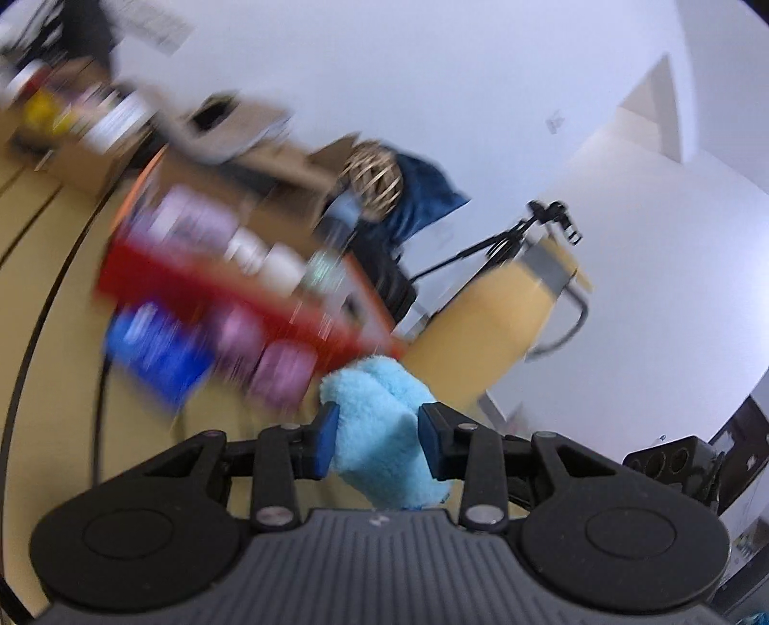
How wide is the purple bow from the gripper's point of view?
4.8 cm

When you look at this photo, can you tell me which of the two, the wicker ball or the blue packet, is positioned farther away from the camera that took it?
the wicker ball

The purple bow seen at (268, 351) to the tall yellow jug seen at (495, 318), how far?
31.2 cm

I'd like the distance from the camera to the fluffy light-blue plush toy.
14.2 cm

